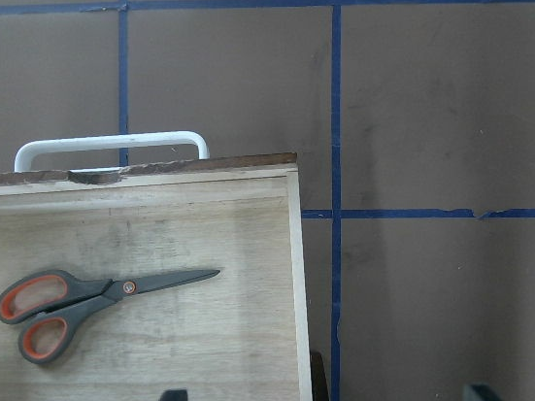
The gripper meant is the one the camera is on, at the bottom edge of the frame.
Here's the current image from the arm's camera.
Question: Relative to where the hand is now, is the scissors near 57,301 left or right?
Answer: left

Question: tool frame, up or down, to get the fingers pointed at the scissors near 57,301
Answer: down

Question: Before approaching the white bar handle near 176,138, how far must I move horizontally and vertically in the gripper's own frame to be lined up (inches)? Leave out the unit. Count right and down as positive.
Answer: [-4.3, -4.5]

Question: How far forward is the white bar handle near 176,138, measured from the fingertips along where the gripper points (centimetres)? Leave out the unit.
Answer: 23.1

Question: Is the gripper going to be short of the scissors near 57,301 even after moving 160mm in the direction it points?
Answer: Yes.

